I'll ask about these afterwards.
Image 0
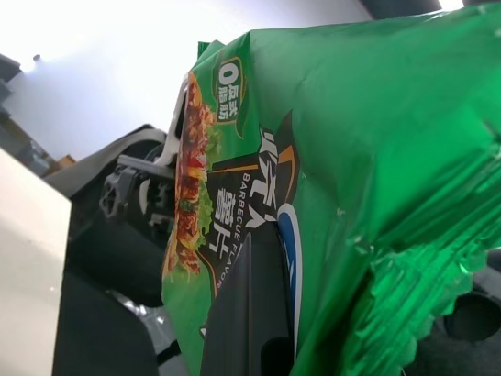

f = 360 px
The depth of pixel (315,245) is 6.8 cm.
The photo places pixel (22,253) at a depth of 47.4 cm.
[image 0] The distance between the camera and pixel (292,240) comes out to 7.7 cm.
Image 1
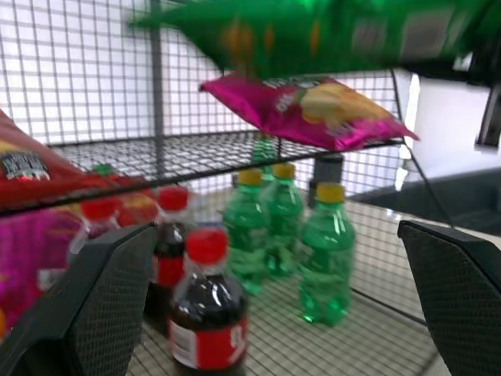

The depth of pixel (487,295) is 6.7 cm.
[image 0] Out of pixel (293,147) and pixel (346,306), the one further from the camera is pixel (293,147).
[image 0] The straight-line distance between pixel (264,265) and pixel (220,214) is 6.6 cm.
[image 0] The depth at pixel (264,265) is 7.5 cm.
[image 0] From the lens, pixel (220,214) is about 13.9 cm away.
